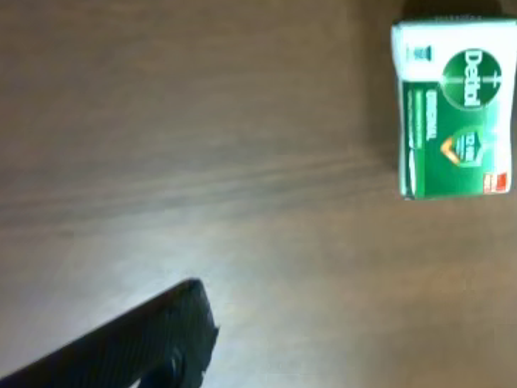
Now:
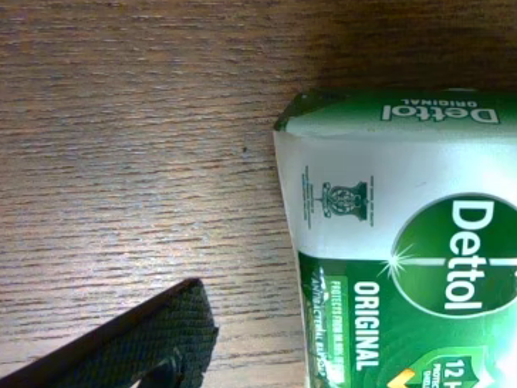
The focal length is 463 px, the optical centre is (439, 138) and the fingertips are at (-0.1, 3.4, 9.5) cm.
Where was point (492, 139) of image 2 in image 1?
[479, 24]
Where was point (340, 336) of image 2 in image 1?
[419, 121]
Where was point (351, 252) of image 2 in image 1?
[424, 77]
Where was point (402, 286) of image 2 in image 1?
[446, 94]
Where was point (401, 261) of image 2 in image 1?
[445, 81]
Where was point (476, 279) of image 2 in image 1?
[477, 89]
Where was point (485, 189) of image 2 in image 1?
[477, 46]
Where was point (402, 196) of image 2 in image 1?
[444, 50]
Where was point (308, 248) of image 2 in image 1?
[407, 77]
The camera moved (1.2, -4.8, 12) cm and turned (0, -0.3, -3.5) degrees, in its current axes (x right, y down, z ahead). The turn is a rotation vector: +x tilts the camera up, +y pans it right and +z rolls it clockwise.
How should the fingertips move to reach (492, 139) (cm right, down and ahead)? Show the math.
In image 1: (479, 24)
Lens distortion: small
With the camera's turn undone = (479, 24) rotated by (0, 0.3, 3.5) degrees = (488, 27)
Parallax in y = 27 − 139 = -112 px
Pixels from centre = 27 − 138 = -111 px
Depth = (focal length × move down − pixels from centre × move ahead) ÷ parallax = (463 × (-4.8) − (-111) × 12) ÷ (-112) = (-2222.4 − (-1332)) ÷ (-112) = -890.4 ÷ (-112) = 8.0 cm
Right of the camera = (x − centre x) × depth ÷ focal length = (492 − 439) × 8.0 ÷ 463 = 0.9 cm
Down from the camera = (y − centre y) × depth ÷ focal length = (139 − 138) × 8.0 ÷ 463 = 0.0 cm
Offset = (right, down, depth) − fingertips = (0.9, 0.0, 8.0) − (-0.1, 3.4, 9.5) = (1.0, -3.4, -1.5) cm
Would the fingertips close on that exact spot? no
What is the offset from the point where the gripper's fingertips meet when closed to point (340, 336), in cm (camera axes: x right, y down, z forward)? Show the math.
In image 1: (419, 121)
Lens distortion: small
With the camera's turn undone = (419, 121) rotated by (0, 0.3, 3.5) degrees = (423, 120)
Parallax in y = 120 − 336 = -216 px
Pixels from centre = 120 − 138 = -18 px
Depth = (focal length × move down − pixels from centre × move ahead) ÷ parallax = (463 × (-4.8) − (-18) × 12) ÷ (-216) = (-2222.4 − (-216)) ÷ (-216) = -2006.4 ÷ (-216) = 9.3 cm
Right of the camera = (x − centre x) × depth ÷ focal length = (340 − 439) × 9.3 ÷ 463 = -2.0 cm
Down from the camera = (y − centre y) × depth ÷ focal length = (336 − 138) × 9.3 ÷ 463 = 4.0 cm
Offset = (right, down, depth) − fingertips = (-2.0, 4.0, 9.3) − (-0.1, 3.4, 9.5) = (-1.9, 0.6, -0.2) cm
Would the fingertips close on that exact spot? yes
